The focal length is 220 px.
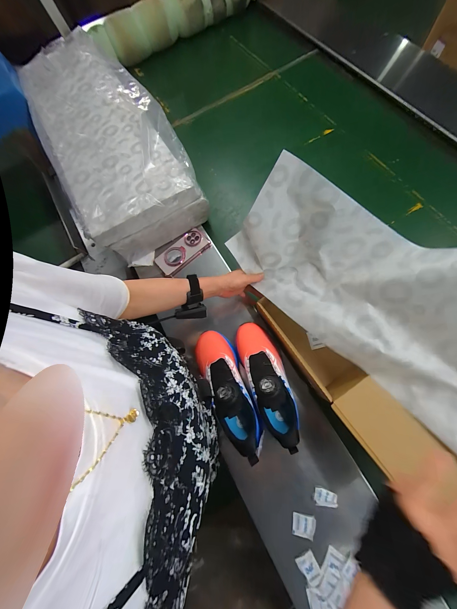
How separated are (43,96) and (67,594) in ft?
3.947

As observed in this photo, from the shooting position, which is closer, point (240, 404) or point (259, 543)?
point (240, 404)

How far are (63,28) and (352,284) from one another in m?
1.318

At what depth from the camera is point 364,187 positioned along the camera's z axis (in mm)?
625

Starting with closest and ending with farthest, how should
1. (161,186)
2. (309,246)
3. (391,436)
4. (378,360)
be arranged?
(391,436), (378,360), (309,246), (161,186)

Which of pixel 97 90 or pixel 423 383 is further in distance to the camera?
pixel 97 90

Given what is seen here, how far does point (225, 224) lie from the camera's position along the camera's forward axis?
2.266 feet

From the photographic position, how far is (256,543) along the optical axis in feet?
2.244

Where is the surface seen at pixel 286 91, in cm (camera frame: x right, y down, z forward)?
(22.1, -82.0, 78.9)

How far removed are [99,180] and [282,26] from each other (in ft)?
3.283

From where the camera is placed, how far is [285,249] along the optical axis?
0.481m

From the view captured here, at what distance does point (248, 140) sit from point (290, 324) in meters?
0.720

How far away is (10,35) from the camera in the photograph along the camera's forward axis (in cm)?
84.4

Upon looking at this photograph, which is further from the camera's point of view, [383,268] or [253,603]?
[253,603]

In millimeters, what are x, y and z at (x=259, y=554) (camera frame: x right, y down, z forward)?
(87, 682, 658)

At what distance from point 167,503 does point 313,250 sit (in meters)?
0.449

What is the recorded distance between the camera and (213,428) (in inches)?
17.34

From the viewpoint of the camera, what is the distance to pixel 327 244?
435 millimetres

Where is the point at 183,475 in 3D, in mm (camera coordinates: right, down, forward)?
(-45, 173, 243)

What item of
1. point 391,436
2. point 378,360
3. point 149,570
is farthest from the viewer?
point 378,360

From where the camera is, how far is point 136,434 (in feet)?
0.685

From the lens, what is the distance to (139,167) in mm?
584

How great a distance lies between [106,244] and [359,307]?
2.017 feet
